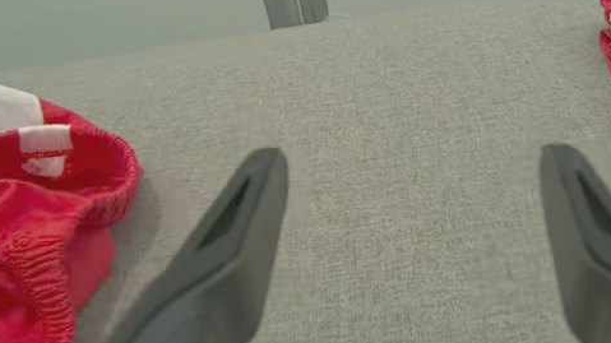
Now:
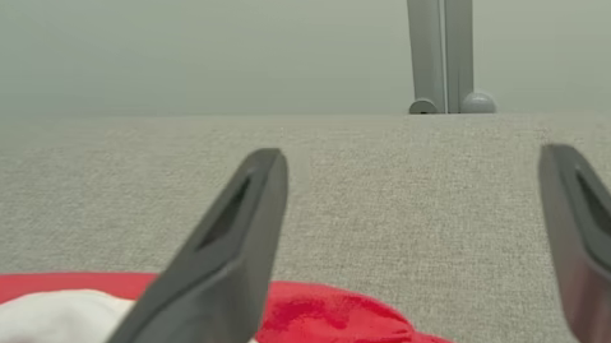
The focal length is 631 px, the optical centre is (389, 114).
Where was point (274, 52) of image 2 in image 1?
[117, 1]
